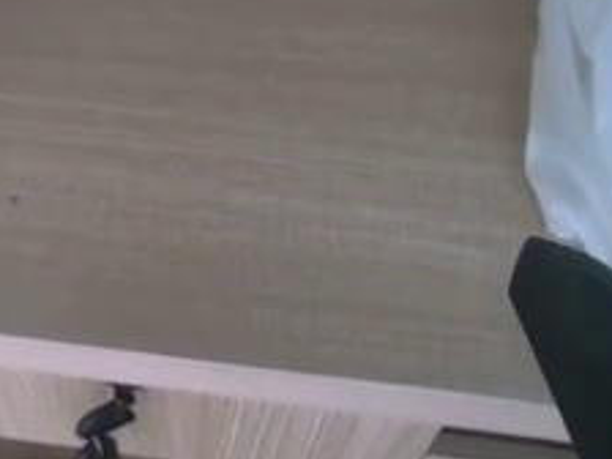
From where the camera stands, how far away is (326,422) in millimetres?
429

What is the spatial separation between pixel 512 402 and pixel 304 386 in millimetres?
80

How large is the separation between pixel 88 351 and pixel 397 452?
0.18 metres

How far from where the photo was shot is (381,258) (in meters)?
0.40

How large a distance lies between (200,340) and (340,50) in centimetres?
18.7

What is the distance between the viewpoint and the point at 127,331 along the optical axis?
14.03 inches

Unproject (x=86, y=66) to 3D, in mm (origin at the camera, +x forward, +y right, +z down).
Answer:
(441, -111, -82)

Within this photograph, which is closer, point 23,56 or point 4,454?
point 23,56

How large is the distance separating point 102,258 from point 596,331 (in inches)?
11.16

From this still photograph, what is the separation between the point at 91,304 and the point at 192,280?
0.04m

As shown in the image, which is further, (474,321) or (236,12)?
(236,12)

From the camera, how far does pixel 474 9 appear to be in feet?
1.66

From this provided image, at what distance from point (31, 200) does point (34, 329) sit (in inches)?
2.65

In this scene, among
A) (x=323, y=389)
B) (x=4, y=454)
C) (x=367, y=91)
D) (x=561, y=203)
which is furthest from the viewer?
(x=4, y=454)

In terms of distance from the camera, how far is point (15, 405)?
42.7 centimetres

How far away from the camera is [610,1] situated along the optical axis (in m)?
0.37

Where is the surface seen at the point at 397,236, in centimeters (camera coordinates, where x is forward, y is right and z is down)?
(41.1, 3.7, 0.4)

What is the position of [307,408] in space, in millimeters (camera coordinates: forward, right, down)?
(419, -1, 84)

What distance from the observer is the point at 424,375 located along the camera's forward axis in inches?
14.63

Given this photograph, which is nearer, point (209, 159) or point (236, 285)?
point (236, 285)

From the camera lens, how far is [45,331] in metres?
0.35

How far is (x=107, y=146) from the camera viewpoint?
41.2 cm

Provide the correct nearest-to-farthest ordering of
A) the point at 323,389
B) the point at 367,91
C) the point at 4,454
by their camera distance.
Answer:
the point at 323,389, the point at 367,91, the point at 4,454
